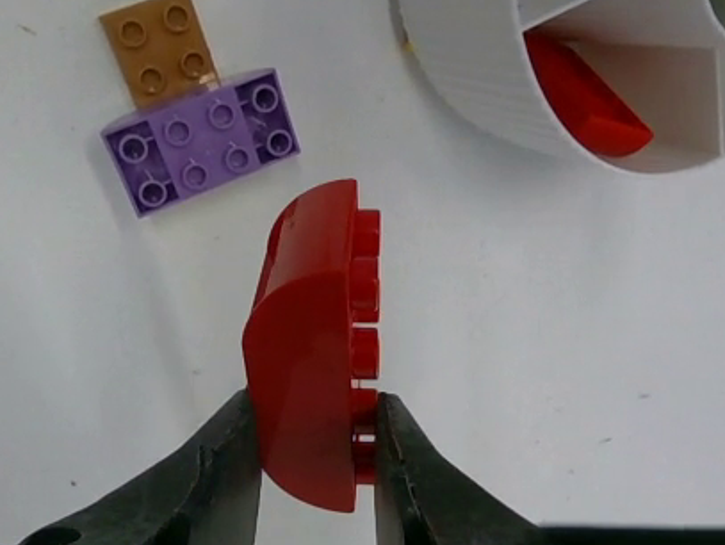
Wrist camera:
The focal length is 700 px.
(1) what's the real distance the surface at column 437, row 93 to the surface at column 718, row 32
Report lengths in centimetres.
Solution: 12.3 centimetres
(2) Calculate the distance from the surface at column 294, row 241 to the surface at column 216, row 159. Report lengths in centimetres.
Solution: 13.1 centimetres
(3) Which is the more faraway one, the surface at column 718, row 32 or the surface at column 321, row 159?
Solution: The surface at column 321, row 159
